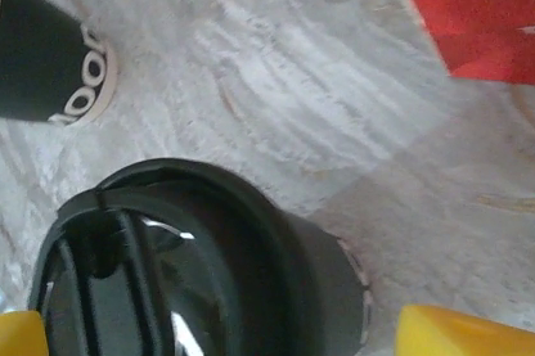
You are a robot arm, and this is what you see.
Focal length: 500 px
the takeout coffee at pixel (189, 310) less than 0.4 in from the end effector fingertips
no
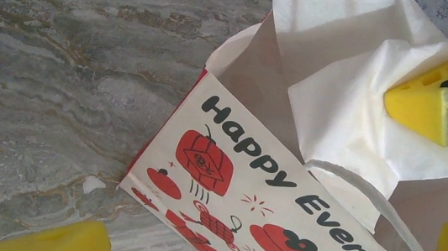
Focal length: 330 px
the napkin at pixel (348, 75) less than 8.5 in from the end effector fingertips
yes
